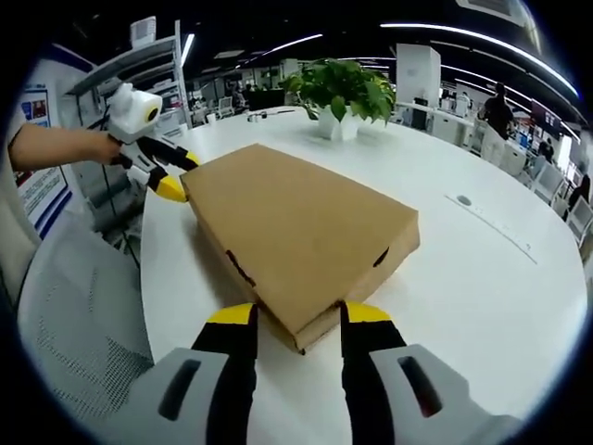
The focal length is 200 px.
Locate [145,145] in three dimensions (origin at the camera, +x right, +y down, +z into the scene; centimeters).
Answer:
(-23.9, -11.6, 22.1)

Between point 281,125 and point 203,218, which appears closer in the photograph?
point 203,218

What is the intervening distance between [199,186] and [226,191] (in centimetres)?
5.1

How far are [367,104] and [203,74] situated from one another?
22.169 ft

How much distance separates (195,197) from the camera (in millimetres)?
205

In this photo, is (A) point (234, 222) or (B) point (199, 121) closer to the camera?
(A) point (234, 222)

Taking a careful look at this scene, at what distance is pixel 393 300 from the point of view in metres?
0.186

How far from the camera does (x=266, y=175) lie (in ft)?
0.737

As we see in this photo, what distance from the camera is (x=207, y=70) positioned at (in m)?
4.474

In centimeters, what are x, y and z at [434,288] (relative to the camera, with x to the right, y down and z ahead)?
(16.8, 8.6, 18.6)

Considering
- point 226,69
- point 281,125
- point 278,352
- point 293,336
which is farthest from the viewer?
point 226,69

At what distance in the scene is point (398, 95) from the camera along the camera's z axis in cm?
398.0

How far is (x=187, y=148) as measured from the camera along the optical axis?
757 millimetres

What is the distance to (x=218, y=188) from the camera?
0.701 ft

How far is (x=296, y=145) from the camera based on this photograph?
60.2 cm

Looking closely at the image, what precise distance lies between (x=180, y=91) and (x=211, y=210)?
2105 mm

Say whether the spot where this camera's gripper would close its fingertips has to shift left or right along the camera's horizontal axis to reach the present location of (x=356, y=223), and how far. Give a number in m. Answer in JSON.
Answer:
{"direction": "right", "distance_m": 0.035}

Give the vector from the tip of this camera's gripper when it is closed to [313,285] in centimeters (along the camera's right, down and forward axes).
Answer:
(-0.2, -1.6, -1.7)

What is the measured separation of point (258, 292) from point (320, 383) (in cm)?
11.3

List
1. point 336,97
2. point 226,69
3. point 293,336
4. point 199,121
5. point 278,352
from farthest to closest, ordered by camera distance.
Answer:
point 226,69
point 199,121
point 336,97
point 278,352
point 293,336

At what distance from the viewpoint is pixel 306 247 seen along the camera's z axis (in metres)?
0.135

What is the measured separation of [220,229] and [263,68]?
700.9 centimetres

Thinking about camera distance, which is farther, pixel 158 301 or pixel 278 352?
pixel 158 301

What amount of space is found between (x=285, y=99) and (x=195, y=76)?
464.2 cm

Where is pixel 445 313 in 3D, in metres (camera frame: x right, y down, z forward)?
(0.171, 0.110, 0.158)

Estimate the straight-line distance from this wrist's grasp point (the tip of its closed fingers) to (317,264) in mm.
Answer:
27

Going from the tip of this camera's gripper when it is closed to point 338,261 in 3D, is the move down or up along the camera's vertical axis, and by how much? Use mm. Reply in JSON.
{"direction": "up", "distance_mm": 28}
